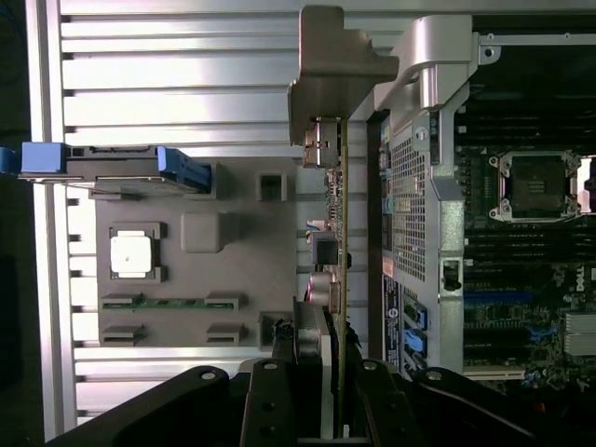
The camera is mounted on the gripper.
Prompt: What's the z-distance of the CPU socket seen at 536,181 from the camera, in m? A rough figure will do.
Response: Approx. 0.38 metres.

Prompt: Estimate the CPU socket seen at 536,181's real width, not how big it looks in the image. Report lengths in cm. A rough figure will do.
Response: Approx. 8 centimetres.

